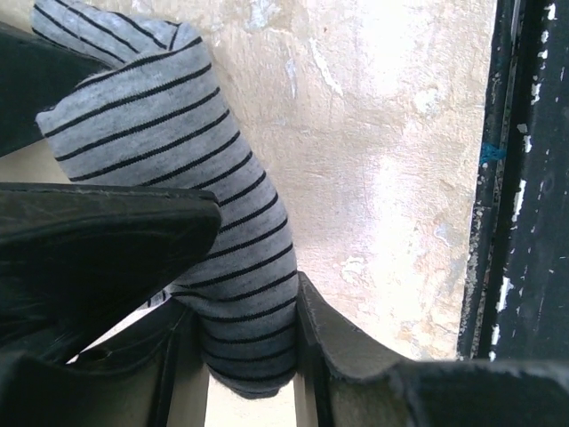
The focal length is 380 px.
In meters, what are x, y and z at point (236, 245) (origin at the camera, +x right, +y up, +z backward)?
(-0.013, -0.009, -0.108)

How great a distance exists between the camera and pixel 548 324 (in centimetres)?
18.5

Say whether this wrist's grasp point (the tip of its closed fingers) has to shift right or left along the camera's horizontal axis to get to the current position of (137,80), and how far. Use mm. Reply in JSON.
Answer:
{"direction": "left", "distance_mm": 28}

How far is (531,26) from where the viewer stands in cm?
14.1

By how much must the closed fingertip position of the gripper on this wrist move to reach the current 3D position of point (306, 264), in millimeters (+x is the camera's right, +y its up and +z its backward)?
(21, 2, -23)

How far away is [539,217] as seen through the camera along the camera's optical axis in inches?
6.53

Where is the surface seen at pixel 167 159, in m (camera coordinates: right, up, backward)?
(-0.031, 0.014, -0.101)

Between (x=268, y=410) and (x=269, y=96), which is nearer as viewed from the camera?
(x=269, y=96)

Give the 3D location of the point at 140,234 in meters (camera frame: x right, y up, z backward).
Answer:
(-0.026, -0.004, -0.068)

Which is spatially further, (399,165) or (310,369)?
(399,165)

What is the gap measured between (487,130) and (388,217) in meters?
0.052

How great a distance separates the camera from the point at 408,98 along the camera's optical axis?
0.149 metres

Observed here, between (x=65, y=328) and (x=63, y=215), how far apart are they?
26 mm

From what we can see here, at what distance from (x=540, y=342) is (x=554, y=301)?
0.077 feet

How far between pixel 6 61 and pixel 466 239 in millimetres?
184

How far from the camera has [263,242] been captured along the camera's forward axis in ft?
0.365

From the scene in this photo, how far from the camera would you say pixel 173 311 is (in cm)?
9.8

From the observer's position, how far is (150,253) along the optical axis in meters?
0.072

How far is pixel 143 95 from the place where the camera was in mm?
101

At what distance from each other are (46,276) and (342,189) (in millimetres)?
119

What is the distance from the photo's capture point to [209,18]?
0.135m

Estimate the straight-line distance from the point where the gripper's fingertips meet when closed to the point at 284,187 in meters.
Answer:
0.039

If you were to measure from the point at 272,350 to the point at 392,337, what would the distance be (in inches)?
3.68

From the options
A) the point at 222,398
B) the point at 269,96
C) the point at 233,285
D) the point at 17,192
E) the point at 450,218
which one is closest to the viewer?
the point at 17,192

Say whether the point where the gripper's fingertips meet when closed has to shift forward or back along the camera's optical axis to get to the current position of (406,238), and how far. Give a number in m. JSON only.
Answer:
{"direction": "forward", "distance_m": 0.022}

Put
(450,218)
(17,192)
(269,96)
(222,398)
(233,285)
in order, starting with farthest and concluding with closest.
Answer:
1. (222,398)
2. (450,218)
3. (269,96)
4. (233,285)
5. (17,192)

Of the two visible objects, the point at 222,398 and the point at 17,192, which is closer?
the point at 17,192
